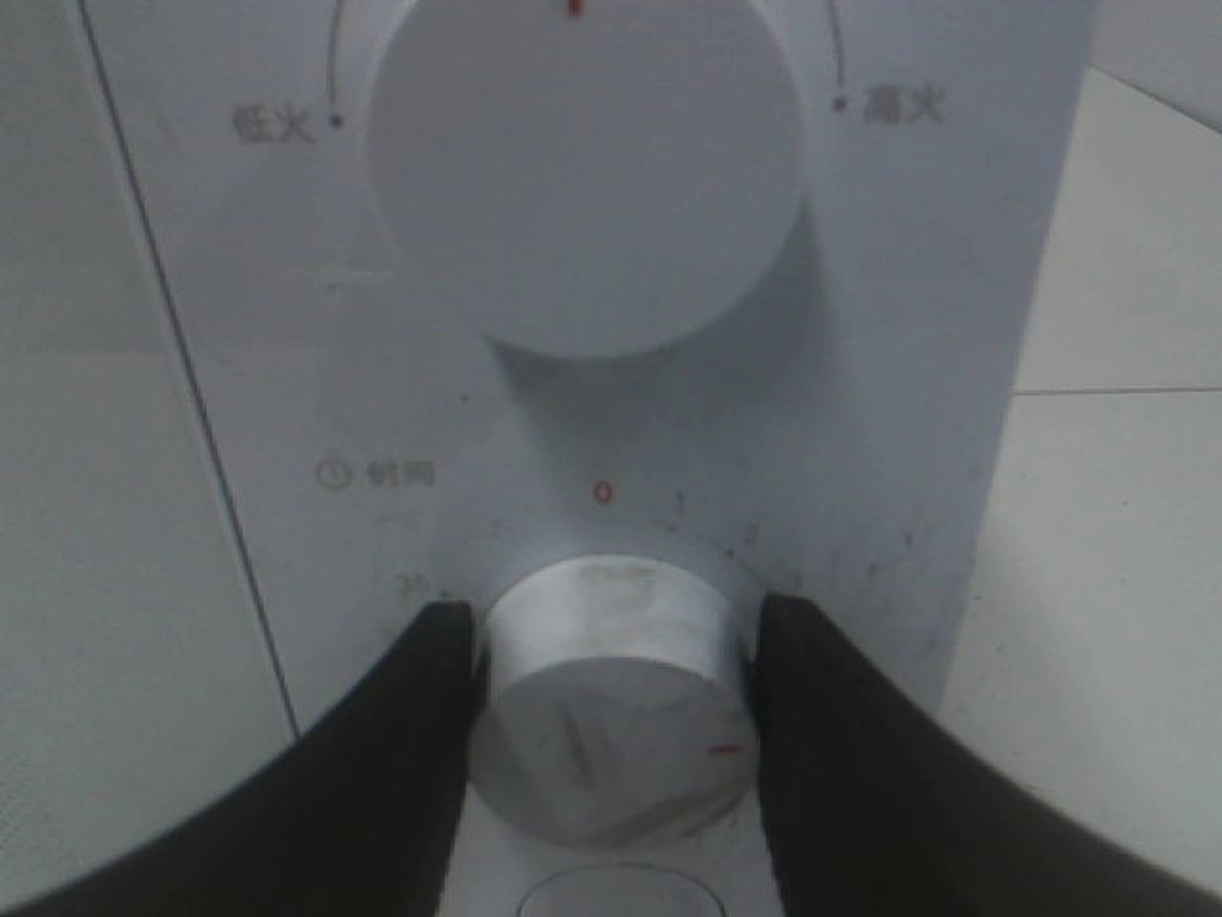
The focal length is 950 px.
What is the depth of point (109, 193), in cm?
9.7
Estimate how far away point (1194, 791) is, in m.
0.239
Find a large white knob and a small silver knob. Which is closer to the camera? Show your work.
Large white knob: pixel (583, 172), depth ≈ 8.0 cm
Small silver knob: pixel (608, 709), depth ≈ 11.0 cm
Compare the depths: 8.0 < 11.0
Answer: large white knob
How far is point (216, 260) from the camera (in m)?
0.100
